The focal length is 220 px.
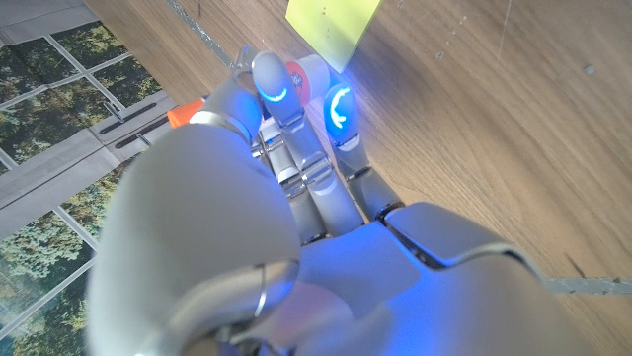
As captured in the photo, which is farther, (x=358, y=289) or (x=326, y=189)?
(x=326, y=189)

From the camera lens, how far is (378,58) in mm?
195

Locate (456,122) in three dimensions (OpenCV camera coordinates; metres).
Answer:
(0.122, -0.047, 0.186)

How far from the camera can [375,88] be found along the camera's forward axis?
21.2 centimetres

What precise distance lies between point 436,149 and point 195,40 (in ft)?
1.245

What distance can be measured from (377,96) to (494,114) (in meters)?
0.093

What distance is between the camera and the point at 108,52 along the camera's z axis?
540 millimetres

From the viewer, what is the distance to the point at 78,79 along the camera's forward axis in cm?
49.8

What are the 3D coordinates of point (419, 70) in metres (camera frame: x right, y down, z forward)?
(0.088, -0.084, 0.181)

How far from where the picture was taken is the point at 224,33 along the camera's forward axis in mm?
298

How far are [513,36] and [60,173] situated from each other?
26.63 inches

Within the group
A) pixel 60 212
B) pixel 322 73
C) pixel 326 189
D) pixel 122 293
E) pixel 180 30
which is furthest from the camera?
pixel 60 212

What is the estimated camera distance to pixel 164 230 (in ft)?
0.147

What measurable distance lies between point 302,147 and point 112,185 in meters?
0.522

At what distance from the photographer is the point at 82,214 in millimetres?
416

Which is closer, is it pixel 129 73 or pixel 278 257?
pixel 278 257

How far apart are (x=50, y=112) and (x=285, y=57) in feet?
1.778

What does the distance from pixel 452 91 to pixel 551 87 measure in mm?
54

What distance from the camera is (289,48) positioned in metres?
0.248

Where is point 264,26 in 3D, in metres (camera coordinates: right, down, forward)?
(-0.053, -0.164, 0.251)

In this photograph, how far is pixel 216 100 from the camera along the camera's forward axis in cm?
9.2

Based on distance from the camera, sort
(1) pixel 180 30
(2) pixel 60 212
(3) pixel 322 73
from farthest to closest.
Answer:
(2) pixel 60 212
(1) pixel 180 30
(3) pixel 322 73

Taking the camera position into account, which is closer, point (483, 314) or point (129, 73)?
point (483, 314)
